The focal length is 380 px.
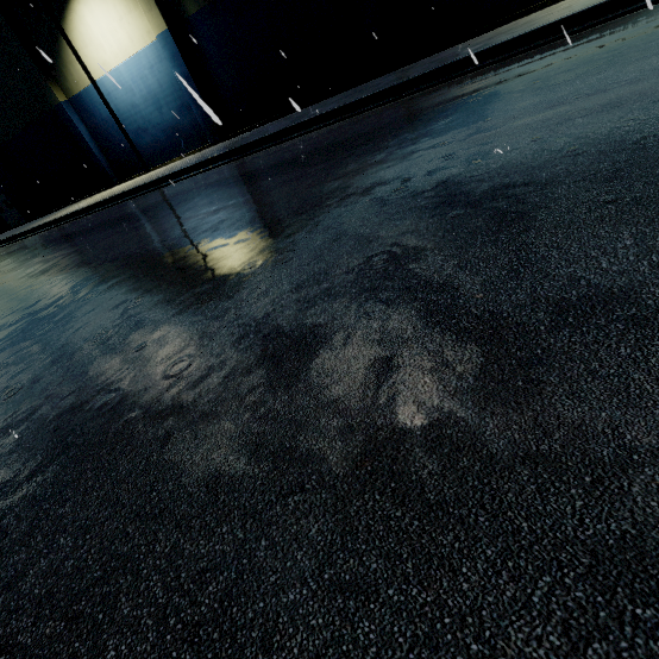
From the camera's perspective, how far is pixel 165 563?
124 cm

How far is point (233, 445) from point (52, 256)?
9989mm

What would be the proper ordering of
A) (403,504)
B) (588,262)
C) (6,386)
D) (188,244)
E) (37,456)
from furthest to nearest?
(188,244)
(6,386)
(37,456)
(588,262)
(403,504)

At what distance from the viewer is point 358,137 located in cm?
676

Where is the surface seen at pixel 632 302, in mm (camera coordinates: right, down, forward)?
(1134, -98, 1401)

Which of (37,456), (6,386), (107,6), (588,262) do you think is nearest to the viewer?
(588,262)

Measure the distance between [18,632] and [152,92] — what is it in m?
26.6

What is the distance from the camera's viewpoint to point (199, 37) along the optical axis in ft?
63.3

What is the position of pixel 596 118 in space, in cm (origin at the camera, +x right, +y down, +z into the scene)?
(219, -172, 314)

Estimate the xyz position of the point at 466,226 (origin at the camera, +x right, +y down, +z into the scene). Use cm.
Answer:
(87, -65, 242)

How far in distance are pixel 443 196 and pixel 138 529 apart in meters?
2.87

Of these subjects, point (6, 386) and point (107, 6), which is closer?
point (6, 386)

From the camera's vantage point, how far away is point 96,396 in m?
2.43

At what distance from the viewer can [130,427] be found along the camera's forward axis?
1992 millimetres

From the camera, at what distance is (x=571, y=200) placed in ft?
7.20

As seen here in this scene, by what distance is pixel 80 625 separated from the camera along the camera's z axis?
1.18 m

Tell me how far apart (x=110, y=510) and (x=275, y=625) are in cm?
95

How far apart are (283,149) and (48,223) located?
578 inches

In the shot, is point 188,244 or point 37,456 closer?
point 37,456

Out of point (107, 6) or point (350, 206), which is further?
point (107, 6)

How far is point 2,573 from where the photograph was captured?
1.48m

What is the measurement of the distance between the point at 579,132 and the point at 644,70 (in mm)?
1590

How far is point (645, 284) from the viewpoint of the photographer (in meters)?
1.45
